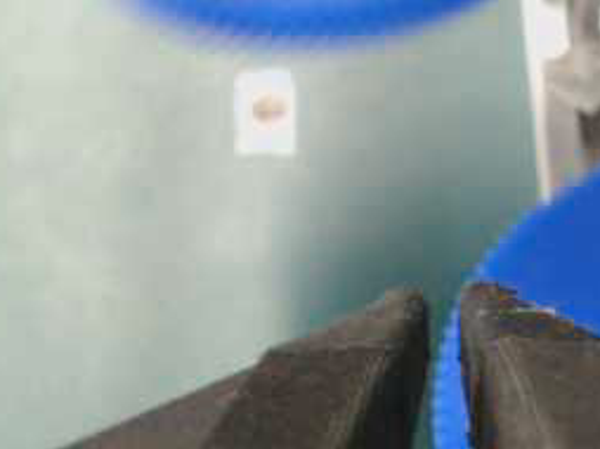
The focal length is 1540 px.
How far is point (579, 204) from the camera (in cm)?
38.2
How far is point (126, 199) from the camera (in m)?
0.46
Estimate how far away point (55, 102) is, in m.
0.48
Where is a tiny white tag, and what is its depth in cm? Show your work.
Pixel: (263, 90)
Edge pixels: (235, 112), (296, 112)
Size in pixels = 296 - 235 = 61 px
Actual size ≈ 1.9 cm
Depth = focal length * actual size / size in pixels = 1540 * 1.9 / 61 = 48.0 cm
